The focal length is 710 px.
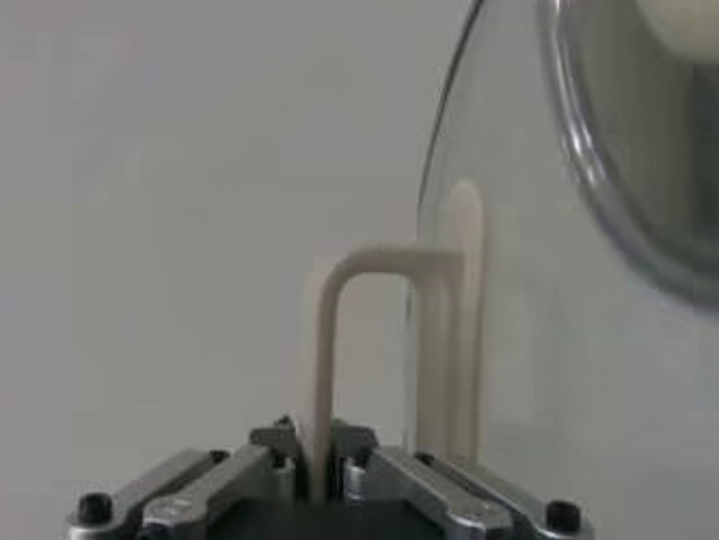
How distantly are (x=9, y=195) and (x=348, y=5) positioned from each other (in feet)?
0.91

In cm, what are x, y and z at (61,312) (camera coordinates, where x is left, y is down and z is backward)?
(21.9, 3.1, -50.2)

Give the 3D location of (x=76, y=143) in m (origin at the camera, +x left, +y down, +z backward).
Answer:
(0.201, -0.090, -0.485)

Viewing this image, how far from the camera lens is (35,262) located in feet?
1.62

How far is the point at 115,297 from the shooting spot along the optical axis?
1.658ft

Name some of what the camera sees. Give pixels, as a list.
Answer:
- glass (603, 398)
- handle (324, 333)

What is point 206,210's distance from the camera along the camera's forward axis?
50.3 centimetres

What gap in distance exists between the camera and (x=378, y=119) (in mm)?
510

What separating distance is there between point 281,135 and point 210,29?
3.43 inches

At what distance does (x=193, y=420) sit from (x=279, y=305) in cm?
10.4

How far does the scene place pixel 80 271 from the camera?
1.643 feet

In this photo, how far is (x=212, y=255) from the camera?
0.51 m

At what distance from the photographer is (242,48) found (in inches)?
19.01

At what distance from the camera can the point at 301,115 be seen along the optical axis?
0.50m

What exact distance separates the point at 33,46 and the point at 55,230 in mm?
129

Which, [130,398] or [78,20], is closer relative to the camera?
[78,20]
